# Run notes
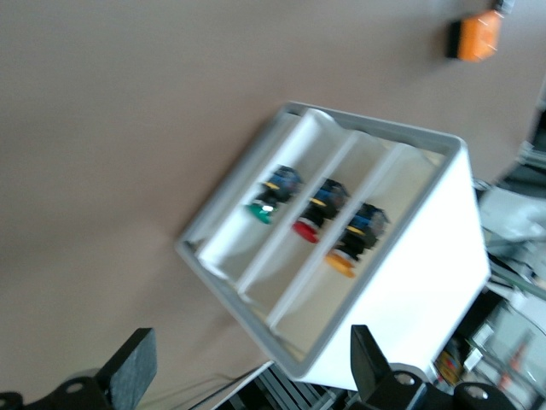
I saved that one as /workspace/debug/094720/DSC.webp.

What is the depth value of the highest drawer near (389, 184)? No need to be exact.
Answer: Approximately 15 in.
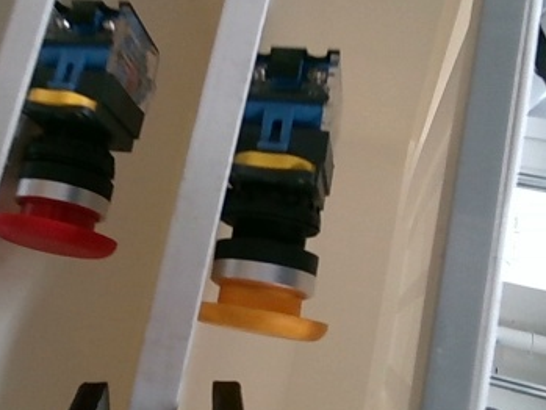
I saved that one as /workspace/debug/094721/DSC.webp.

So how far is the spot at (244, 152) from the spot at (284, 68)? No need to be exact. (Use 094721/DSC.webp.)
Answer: Approximately 1 in.
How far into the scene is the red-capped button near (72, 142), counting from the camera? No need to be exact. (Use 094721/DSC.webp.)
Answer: Approximately 7 in.
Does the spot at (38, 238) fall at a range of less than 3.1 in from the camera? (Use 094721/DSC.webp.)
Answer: No.
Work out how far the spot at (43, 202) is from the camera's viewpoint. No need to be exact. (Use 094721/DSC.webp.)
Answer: Approximately 7 in.
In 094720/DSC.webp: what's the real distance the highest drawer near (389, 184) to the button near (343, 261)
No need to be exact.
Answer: Approximately 4 in.
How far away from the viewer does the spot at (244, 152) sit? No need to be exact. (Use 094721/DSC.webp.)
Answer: Approximately 6 in.
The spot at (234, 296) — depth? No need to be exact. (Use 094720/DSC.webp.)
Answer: Approximately 15 in.
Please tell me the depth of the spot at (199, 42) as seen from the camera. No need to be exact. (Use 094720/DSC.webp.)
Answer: Approximately 16 in.
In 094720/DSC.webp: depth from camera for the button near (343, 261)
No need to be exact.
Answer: Approximately 14 in.
